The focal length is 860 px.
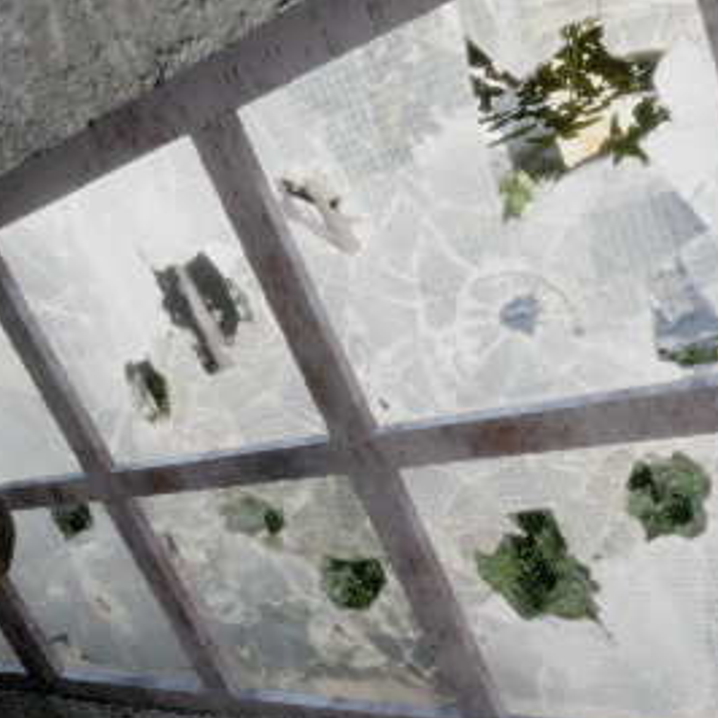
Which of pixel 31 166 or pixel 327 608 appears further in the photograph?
pixel 327 608

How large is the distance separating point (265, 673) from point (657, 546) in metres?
3.87

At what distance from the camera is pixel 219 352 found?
1826 cm

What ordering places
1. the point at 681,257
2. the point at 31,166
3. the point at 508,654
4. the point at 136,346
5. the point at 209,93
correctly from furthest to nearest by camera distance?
the point at 136,346 > the point at 681,257 > the point at 508,654 > the point at 31,166 > the point at 209,93

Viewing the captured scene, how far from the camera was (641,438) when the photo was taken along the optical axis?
2.32m

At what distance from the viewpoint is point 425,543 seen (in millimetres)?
2854

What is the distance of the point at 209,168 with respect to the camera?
8.20 ft

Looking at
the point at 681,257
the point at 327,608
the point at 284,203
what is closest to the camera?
the point at 284,203

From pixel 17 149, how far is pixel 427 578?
196cm

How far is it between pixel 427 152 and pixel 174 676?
24257mm

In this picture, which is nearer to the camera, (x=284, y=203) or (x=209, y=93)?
(x=209, y=93)

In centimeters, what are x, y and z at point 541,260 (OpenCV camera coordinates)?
(349, -195, 1812)

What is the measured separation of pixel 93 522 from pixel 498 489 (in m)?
7.71

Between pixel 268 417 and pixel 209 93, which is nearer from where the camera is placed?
pixel 209 93

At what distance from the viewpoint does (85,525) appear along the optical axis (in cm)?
1440

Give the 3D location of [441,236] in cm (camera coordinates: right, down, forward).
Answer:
(192, -312, 2284)

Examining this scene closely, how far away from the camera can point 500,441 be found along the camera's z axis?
251cm

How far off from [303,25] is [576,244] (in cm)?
1662

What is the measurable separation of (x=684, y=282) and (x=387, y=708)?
11955 mm

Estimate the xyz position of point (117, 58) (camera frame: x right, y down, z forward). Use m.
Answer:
(-0.70, -0.85, 2.41)

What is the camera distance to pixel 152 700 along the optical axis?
4115 millimetres

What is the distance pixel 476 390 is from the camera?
41.3 ft

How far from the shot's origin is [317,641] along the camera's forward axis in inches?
261
